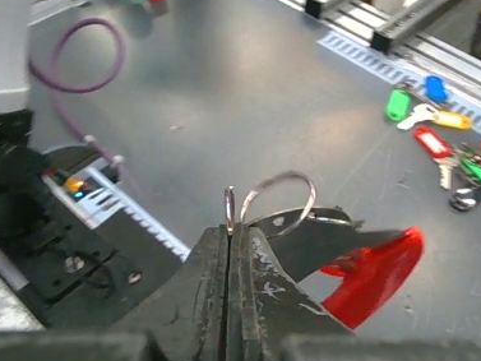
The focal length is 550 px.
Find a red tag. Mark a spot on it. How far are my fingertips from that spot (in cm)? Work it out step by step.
Where the fingertips would meet: pixel (235, 239), depth ≈ 14.9 cm
Red tag: pixel (434, 144), depth ≈ 59.4 cm
Forward = object depth - fingertip depth = 59.4 - 14.9 = 44.5 cm
Right of the fingertips ≈ 20.9 cm
Down from the fingertips ≈ -4.6 cm
Total distance = √(forward² + right² + down²) = √(44.5² + 20.9² + (-4.6)²) = 49.4 cm
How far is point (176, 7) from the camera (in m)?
0.753
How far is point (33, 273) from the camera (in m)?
0.465
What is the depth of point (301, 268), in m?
0.175
